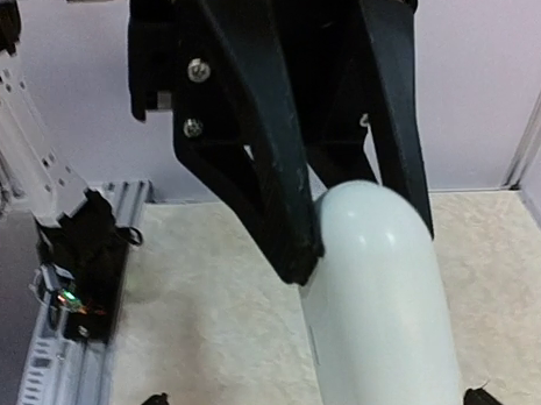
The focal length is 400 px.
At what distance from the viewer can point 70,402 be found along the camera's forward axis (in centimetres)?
39.6

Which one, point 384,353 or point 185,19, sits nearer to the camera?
point 384,353

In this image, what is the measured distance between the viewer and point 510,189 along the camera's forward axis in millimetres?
737

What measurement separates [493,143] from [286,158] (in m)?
0.742

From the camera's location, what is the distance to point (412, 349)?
0.065 metres

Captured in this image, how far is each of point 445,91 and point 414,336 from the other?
63.4cm

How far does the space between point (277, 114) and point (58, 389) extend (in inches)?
19.14

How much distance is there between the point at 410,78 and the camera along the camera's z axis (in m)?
0.100

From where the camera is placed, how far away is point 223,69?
0.088 meters

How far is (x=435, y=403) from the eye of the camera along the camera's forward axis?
6.2 cm

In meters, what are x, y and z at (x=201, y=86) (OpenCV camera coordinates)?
(-0.021, -0.034, 0.113)

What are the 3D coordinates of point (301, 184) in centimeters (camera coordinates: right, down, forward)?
(0.6, -0.4, 7.9)

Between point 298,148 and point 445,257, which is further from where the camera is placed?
point 445,257

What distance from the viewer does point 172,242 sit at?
594 millimetres

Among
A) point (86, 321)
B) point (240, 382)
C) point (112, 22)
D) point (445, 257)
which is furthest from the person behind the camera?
point (445, 257)

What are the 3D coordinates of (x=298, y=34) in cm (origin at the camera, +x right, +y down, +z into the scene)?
(0.8, -5.2, 11.6)

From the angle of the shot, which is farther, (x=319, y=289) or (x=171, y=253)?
(x=171, y=253)

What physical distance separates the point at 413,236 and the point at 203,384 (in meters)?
0.422

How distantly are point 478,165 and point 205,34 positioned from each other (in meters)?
0.758

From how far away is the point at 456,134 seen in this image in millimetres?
662

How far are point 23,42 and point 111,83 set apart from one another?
0.537ft

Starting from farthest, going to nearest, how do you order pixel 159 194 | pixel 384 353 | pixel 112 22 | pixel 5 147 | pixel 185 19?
1. pixel 159 194
2. pixel 112 22
3. pixel 5 147
4. pixel 185 19
5. pixel 384 353

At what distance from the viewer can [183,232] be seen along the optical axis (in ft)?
1.999
